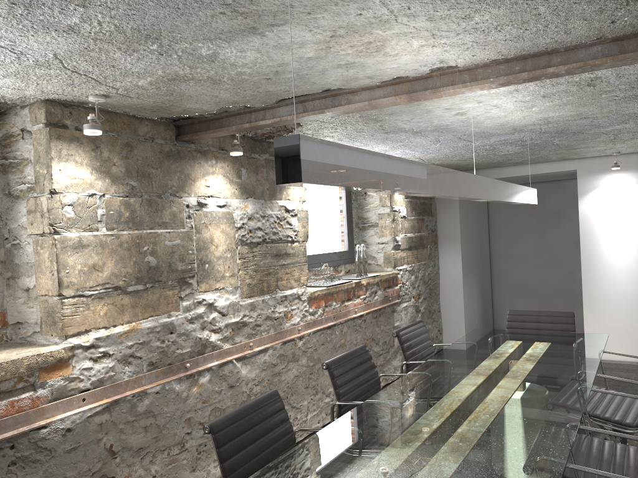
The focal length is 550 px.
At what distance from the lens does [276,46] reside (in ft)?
6.17

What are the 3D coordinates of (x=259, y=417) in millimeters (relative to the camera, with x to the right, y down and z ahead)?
(-240, 720, 2228)

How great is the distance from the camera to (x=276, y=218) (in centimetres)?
382

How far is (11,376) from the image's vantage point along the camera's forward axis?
7.17ft

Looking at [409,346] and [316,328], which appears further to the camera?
[316,328]

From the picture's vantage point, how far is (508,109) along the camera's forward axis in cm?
313

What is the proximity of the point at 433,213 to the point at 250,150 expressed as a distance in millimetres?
3536

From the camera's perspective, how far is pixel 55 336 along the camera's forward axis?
96.0 inches

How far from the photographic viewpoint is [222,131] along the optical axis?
2.89 m

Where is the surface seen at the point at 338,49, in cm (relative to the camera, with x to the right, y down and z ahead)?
(7, -67, 195)

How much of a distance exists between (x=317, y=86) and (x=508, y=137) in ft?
7.48

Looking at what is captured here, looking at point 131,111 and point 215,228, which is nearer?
point 131,111

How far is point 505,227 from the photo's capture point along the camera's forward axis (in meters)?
7.64

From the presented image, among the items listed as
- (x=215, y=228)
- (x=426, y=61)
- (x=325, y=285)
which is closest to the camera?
(x=426, y=61)

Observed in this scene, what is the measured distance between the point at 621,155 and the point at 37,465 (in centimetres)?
576

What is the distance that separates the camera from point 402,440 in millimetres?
2075

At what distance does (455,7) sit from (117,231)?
1.85 m

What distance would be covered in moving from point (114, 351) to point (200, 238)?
0.82 m

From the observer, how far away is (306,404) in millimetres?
4028

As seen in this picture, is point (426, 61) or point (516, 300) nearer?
point (426, 61)

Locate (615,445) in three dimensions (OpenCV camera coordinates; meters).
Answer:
(1.40, 0.97, 2.60)

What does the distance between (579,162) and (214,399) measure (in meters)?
4.66

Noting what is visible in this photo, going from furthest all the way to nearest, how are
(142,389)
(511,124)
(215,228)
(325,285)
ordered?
(325,285) > (511,124) > (215,228) > (142,389)
